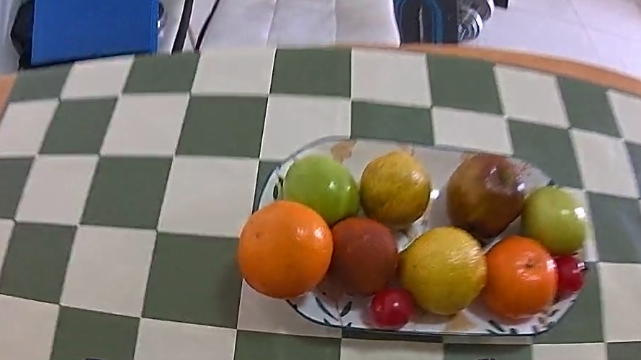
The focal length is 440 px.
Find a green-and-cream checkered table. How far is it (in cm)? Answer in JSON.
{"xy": [170, 251], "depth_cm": 35.3}
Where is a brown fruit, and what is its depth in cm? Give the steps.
Position in the image: (364, 255)
Endpoints: (361, 296), (367, 218)
Size in the image = √((367 − 361)² + (296 − 218)²) = 78 px
Real size ≈ 5.3 cm
Distance = focal length × real size ÷ size in the image = 440 × 5.3 ÷ 78 = 29.9 cm
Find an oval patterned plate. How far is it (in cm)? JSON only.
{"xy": [429, 327], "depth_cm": 29.4}
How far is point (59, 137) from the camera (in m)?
0.407
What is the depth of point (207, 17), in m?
0.882
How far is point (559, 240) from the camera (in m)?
0.288
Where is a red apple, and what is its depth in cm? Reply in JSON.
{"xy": [487, 194], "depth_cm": 29.4}
